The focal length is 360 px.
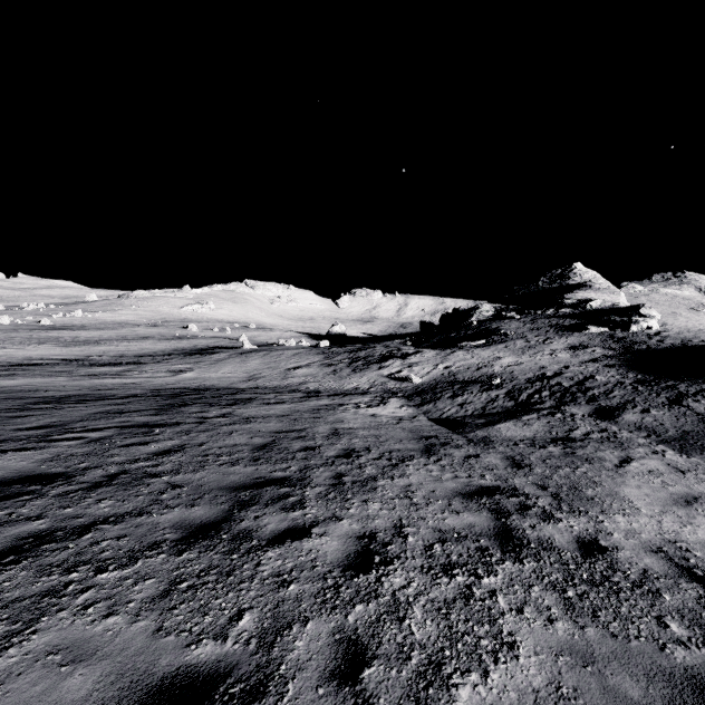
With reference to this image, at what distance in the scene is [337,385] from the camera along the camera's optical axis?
869 inches

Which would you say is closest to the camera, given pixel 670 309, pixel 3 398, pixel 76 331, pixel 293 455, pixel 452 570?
pixel 452 570

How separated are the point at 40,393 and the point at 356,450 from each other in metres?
15.7

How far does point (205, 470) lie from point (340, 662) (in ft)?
16.7

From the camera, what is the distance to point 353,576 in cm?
389

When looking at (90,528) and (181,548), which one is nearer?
(181,548)

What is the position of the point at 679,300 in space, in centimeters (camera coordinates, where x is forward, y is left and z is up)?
(5152, -4744, 744)

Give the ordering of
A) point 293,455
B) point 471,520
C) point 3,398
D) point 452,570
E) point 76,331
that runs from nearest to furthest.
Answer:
point 452,570 < point 471,520 < point 293,455 < point 3,398 < point 76,331

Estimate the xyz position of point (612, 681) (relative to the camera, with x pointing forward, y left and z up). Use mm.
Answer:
(2831, -2075, -2619)

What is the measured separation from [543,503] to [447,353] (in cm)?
2397

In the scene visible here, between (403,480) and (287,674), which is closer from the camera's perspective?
(287,674)

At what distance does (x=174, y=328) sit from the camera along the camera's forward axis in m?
74.1

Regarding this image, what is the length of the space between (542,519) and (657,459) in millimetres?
6400

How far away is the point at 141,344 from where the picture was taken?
4476 cm

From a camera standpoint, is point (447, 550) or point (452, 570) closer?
point (452, 570)

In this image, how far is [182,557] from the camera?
411cm

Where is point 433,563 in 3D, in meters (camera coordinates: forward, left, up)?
(4.24, -0.96, -2.52)

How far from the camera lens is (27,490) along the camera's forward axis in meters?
5.83

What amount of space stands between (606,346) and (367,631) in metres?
33.6

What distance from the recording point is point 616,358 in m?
24.8

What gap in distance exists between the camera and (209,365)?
28.6 m

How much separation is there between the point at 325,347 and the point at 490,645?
34783mm

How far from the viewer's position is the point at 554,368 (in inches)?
861
